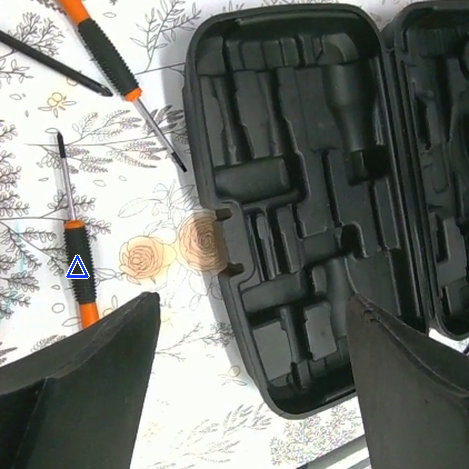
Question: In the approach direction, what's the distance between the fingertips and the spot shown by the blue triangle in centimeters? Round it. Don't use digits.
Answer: Six centimetres

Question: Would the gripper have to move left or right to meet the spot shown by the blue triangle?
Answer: Left

